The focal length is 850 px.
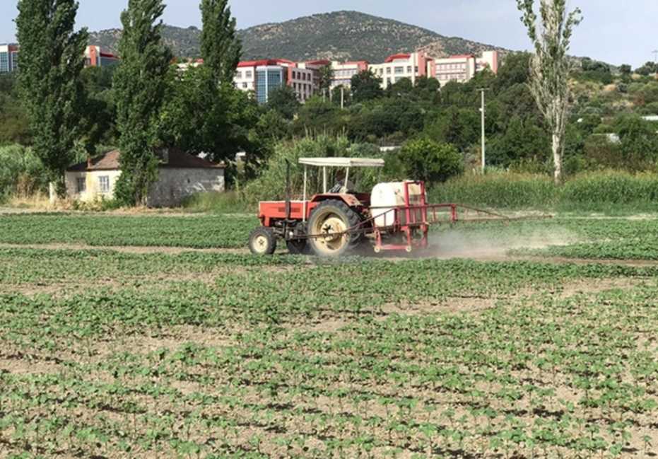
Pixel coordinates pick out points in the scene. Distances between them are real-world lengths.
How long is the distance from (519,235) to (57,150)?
2755 cm

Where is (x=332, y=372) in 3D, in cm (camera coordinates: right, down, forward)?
(3, 127, 759)

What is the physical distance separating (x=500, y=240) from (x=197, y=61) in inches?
1251

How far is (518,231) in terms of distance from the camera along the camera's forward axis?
2153 centimetres

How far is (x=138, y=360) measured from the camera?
8.31 metres

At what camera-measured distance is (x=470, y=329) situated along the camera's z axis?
9.43 metres

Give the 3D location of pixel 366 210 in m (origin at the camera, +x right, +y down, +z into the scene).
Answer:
(0.73, -0.37, 16.61)

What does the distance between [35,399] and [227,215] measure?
27.5 m

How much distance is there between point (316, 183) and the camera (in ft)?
96.9

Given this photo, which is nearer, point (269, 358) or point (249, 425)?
point (249, 425)

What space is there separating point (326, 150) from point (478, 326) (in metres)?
23.8

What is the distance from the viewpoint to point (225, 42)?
46781mm

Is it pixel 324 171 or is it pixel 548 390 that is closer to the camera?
pixel 548 390

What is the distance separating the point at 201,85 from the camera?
43.7m

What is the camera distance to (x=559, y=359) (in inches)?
310

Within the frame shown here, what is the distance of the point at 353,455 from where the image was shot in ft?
18.4

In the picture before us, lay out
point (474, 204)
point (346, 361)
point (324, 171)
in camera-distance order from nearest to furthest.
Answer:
point (346, 361) → point (324, 171) → point (474, 204)

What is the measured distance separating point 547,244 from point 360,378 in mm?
12477

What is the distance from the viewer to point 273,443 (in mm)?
5863

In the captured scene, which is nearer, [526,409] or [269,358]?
[526,409]

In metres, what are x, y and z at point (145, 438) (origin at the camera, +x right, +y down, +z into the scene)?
(-1.28, 1.46, 5.94)

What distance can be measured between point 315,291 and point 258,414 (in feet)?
19.9

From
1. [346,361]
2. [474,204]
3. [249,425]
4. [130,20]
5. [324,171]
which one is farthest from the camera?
[130,20]
